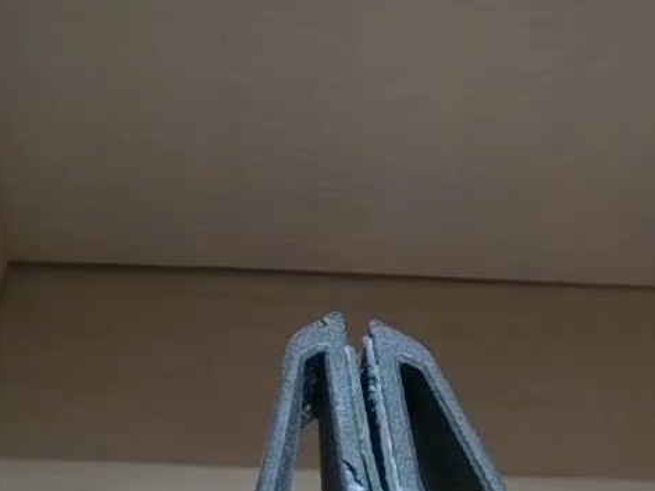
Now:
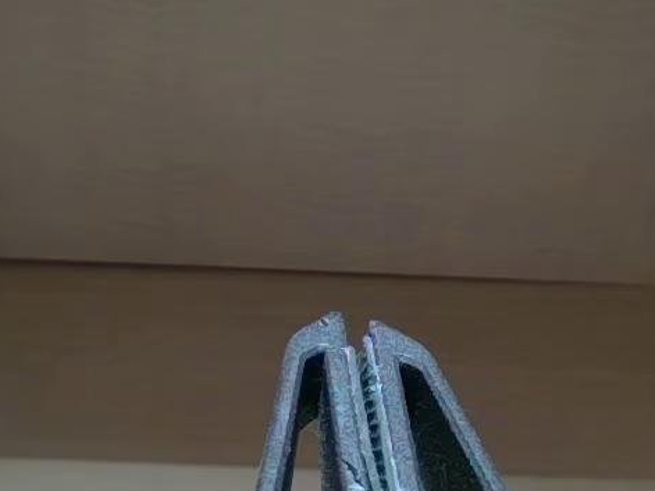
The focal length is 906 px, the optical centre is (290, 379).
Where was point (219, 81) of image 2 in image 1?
[368, 90]
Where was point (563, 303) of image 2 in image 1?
out of view
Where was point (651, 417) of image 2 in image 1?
out of view
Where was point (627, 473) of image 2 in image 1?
out of view
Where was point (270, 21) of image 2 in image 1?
[425, 31]
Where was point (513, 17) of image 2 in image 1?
out of view
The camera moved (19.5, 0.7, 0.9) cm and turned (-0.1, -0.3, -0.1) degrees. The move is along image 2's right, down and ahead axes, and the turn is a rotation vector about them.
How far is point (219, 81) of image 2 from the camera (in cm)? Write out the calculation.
In image 1: (368, 90)
Lens distortion: small
Without the rotation = (368, 90) rotated by (0.1, 0.3, 0.1) degrees = (373, 88)
Shift in x = 373 - 219 = 154 px
Pixels from centre = 373 - 290 = 83 px
Depth = (focal length * move right - pixels from centre * move ahead) / shift = (906 * 19.5 - 83 * 0.9) / 154 = (17667 - 74.7) / 154 = 17592.3 / 154 = 114.2 cm
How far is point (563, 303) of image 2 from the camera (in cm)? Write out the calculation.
In image 1: out of view, so can't triangulate
Estimated depth ~ 128.0 cm
